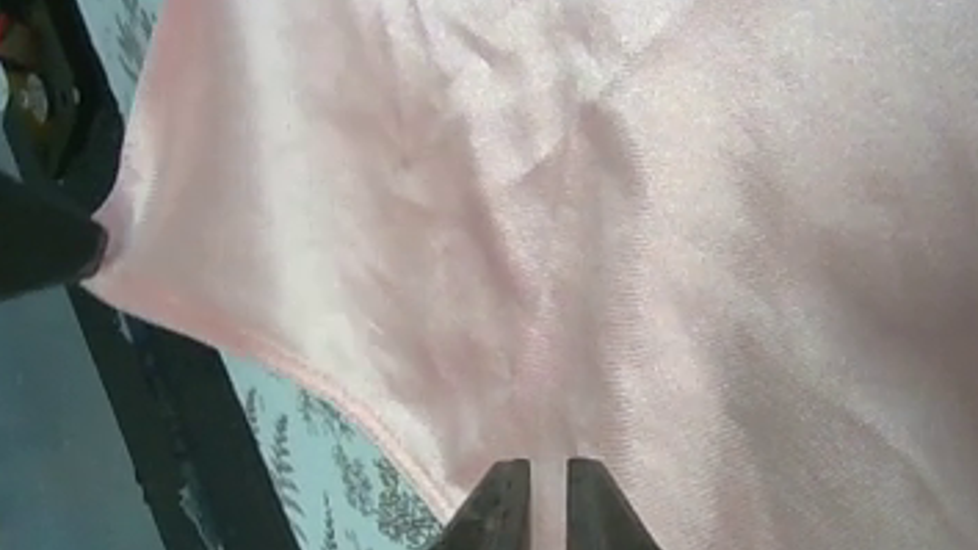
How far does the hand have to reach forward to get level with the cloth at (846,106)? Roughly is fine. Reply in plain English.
About 5 cm along the axis.

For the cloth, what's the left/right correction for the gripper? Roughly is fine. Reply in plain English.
4 cm right, more or less.

